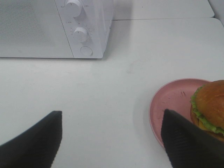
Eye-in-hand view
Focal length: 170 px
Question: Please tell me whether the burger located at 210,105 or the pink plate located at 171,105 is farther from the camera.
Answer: The pink plate

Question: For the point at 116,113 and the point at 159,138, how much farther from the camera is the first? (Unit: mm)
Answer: Approx. 64 millimeters

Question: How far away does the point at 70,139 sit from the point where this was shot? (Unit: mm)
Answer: Approx. 385 millimeters

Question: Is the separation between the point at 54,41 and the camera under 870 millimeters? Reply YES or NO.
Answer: YES

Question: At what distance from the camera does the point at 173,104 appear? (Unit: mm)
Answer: Approx. 414 millimeters

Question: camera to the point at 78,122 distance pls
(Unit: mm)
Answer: Approx. 411 millimeters

